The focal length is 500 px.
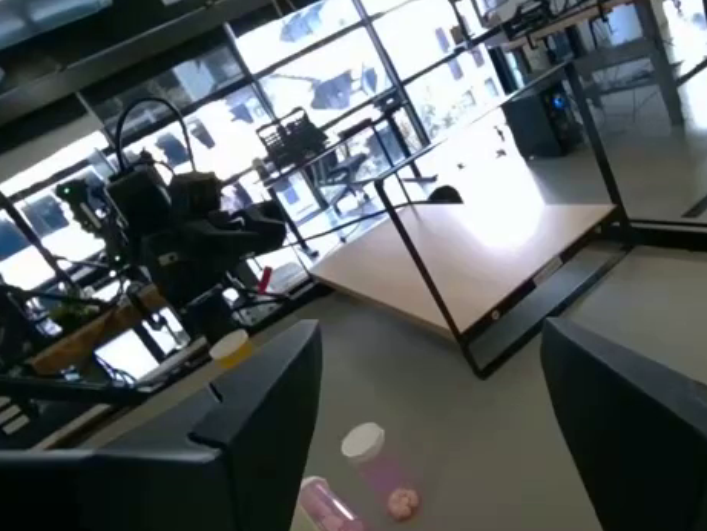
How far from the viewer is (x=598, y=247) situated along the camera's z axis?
46.9 cm

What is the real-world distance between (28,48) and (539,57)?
2.970 metres

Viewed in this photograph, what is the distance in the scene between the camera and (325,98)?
3317 mm

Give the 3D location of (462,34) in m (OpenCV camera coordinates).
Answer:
(0.725, -1.534, 3.248)

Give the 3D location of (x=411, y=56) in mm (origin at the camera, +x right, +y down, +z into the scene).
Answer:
(390, -1387, 3275)

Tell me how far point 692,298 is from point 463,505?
0.742 feet

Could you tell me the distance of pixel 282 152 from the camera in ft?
10.881

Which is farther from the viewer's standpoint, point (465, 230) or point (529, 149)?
point (529, 149)

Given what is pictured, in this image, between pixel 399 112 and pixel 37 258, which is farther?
pixel 399 112

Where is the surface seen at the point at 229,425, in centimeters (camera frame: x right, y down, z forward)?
(-1.5, 2.0, 6.4)

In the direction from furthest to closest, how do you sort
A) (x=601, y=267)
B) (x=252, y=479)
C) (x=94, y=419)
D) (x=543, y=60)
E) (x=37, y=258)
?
1. (x=543, y=60)
2. (x=37, y=258)
3. (x=94, y=419)
4. (x=601, y=267)
5. (x=252, y=479)

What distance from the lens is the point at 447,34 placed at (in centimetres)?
324.9

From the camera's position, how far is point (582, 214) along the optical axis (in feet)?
1.498

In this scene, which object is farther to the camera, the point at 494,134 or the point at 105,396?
the point at 494,134

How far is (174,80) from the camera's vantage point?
125.39 inches

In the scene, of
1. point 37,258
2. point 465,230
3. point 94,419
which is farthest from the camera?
point 37,258

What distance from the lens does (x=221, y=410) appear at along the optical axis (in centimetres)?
6.8

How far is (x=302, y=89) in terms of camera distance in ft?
10.804

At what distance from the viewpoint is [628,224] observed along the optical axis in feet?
1.466

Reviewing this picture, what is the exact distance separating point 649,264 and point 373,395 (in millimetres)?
273

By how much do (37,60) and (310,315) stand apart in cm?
300.7

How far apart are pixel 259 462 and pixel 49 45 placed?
3582 mm

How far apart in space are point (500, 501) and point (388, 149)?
3.251m
